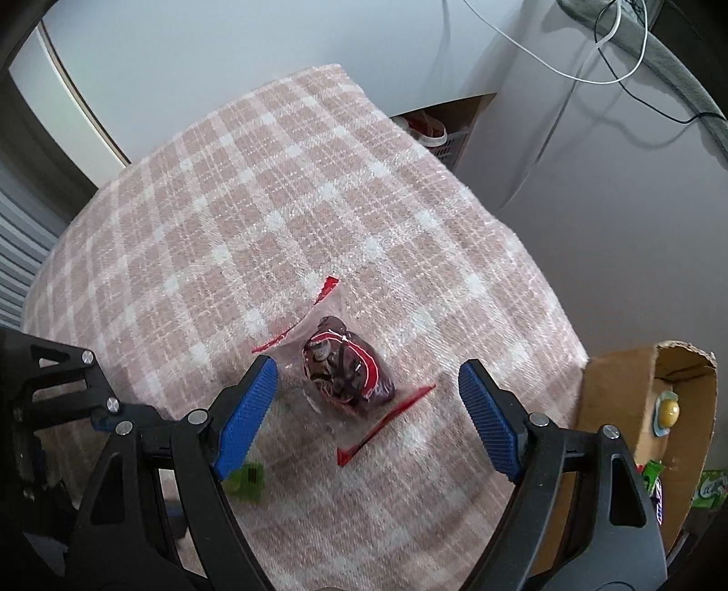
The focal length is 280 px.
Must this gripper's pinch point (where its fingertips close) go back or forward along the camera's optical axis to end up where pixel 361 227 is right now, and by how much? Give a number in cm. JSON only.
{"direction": "forward", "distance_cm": 2.7}

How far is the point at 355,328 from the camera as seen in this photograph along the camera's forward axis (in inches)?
5.45

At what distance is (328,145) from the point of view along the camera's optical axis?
0.18 metres

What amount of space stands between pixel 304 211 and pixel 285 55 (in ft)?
0.62

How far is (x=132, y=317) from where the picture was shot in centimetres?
13.2

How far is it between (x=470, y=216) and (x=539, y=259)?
0.56 m

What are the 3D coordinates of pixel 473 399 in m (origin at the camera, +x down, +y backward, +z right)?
(0.043, -0.096, 0.041)

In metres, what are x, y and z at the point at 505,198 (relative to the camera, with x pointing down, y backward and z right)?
(-0.210, -0.587, 0.333)

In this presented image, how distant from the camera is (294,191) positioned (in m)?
0.16

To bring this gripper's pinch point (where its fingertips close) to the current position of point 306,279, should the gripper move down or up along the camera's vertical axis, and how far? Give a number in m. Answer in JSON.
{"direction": "up", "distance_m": 0.041}

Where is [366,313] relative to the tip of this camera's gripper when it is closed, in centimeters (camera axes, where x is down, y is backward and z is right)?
(-2.3, -1.2, -0.1)

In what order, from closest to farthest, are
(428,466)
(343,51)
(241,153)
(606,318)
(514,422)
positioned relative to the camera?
(514,422), (428,466), (241,153), (343,51), (606,318)

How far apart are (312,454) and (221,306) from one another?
3.61 inches

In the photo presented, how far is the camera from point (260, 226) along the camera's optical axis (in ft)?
0.51

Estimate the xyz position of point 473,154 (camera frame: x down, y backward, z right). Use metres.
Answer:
(-0.322, -0.594, 0.263)

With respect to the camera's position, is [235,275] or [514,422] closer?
[514,422]

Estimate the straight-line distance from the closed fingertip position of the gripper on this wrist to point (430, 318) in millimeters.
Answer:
40

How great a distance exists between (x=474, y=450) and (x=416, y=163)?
17.7 centimetres

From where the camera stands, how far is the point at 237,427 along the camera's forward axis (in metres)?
0.07

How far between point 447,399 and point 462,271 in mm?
69

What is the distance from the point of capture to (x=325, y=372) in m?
0.10

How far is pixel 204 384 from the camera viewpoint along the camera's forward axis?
0.12m

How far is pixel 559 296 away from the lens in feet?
1.88

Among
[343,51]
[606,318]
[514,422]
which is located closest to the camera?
[514,422]

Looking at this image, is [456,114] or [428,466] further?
[456,114]

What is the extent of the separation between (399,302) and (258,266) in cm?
7.9
